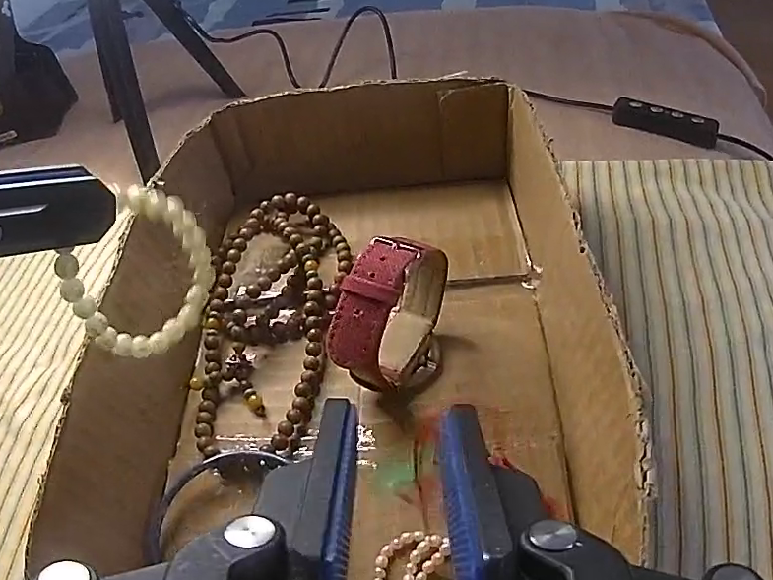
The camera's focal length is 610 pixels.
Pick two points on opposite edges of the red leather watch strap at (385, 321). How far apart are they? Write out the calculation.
Real span ≈ 6.0 cm
Edge pixels: (376, 393), (396, 237)
Span in pixels = √((396 − 376)² + (393 − 237)²) = 157 px
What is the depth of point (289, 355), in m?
0.262
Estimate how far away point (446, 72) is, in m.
0.440
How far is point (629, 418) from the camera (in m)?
0.158
